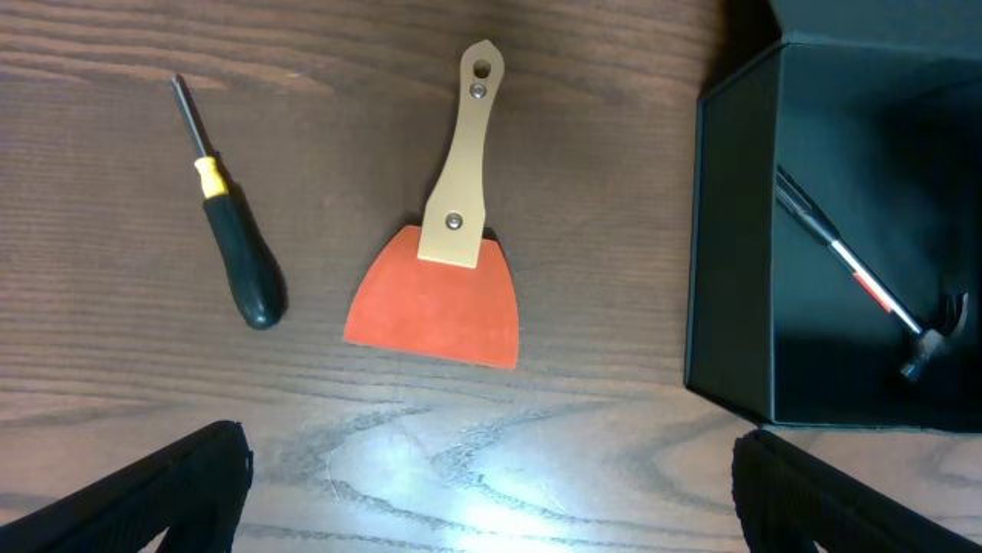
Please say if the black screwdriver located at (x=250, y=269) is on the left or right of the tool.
Left, judging by the image.

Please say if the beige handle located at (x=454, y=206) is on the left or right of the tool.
Left, judging by the image.

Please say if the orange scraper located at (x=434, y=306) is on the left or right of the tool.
Left, judging by the image.

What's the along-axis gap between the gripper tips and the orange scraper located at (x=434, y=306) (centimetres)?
About 17.2 centimetres.

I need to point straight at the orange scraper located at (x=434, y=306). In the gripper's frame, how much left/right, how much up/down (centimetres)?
The sideways and vertical offset from the gripper's axis to the orange scraper located at (x=434, y=306) is 3.3 centimetres left and 6.5 centimetres down.

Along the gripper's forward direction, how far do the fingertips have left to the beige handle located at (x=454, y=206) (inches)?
About 7.7 inches along the axis.

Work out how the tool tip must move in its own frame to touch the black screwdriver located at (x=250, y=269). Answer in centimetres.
It's 13.0 centimetres left, 4.1 centimetres down and 17.0 centimetres forward.

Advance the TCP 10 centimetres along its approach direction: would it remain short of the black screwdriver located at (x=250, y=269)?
yes

